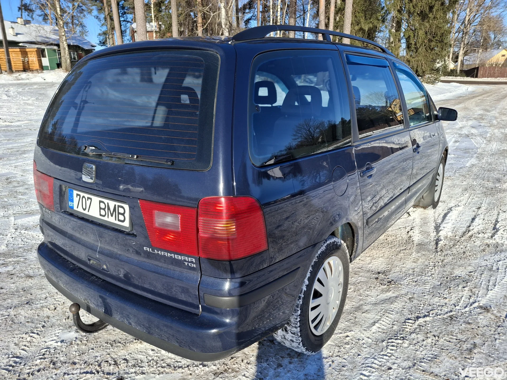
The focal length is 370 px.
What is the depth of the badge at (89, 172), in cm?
170.3
